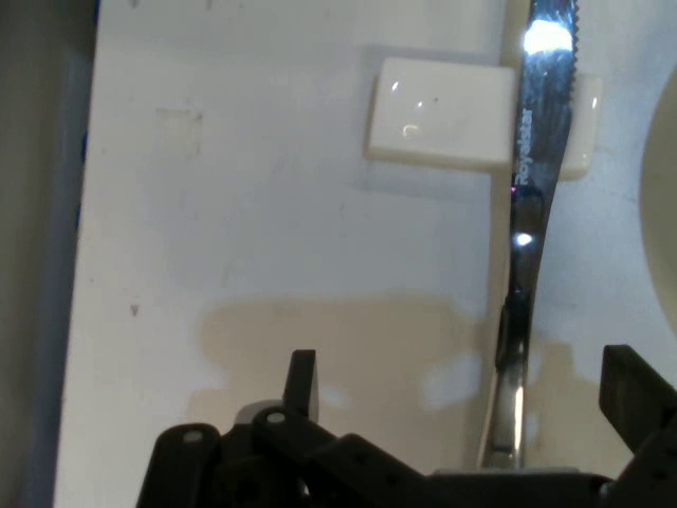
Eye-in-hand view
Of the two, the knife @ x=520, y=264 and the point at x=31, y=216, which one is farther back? Of the knife @ x=520, y=264 and the point at x=31, y=216, the one sitting further away is the point at x=31, y=216.
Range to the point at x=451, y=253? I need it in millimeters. Measured from the camera, the point at x=451, y=253 is 229 mm away.
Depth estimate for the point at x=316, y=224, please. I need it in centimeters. Looking through the camera, the point at x=316, y=224 is about 23.7 cm away.
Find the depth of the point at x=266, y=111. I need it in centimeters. Relative to the camera, the point at x=266, y=111 sits at a depth of 24.0 cm.
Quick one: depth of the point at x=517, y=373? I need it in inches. Looking through the camera, the point at x=517, y=373 is about 8.7 in away.
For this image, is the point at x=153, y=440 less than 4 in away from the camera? no
